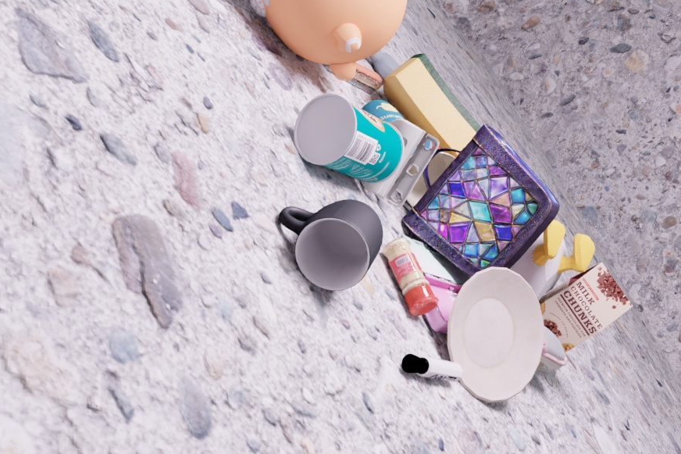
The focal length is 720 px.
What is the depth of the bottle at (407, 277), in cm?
99.3
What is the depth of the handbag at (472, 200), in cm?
117.0
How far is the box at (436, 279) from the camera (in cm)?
111.8
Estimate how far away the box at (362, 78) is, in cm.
140.5
